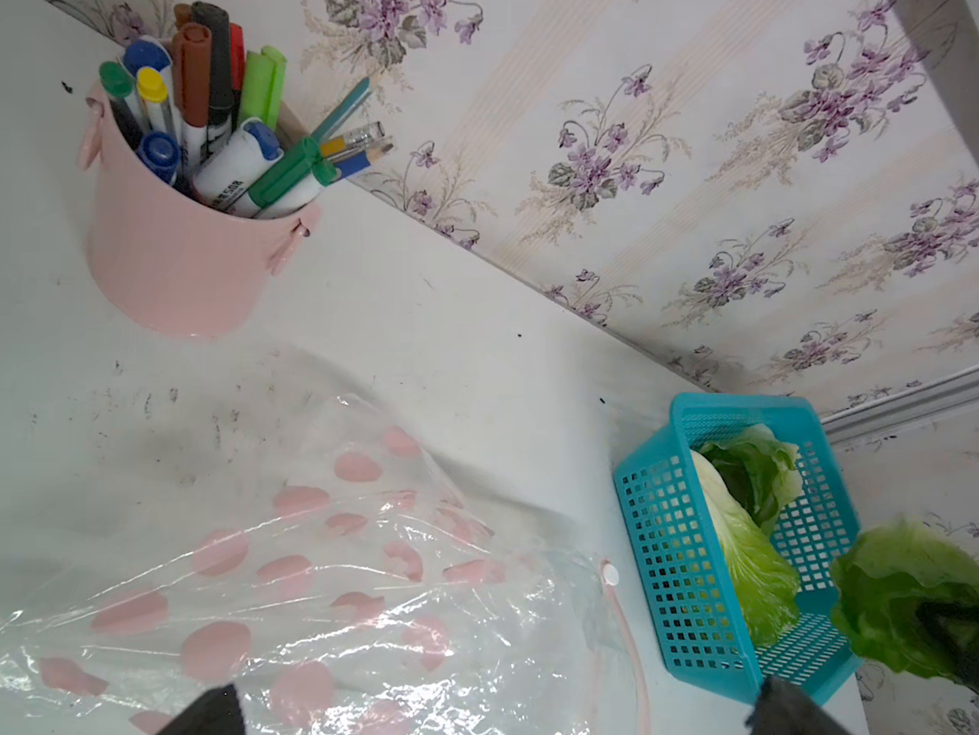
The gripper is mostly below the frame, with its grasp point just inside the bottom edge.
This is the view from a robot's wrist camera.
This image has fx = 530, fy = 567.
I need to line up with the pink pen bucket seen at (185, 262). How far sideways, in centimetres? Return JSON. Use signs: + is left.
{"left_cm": 15.5}
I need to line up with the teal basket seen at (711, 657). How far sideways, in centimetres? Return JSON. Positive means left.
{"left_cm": -17.6}
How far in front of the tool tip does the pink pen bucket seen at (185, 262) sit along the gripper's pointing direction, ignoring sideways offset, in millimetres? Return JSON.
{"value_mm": 200}
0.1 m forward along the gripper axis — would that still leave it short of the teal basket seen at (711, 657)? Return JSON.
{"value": true}
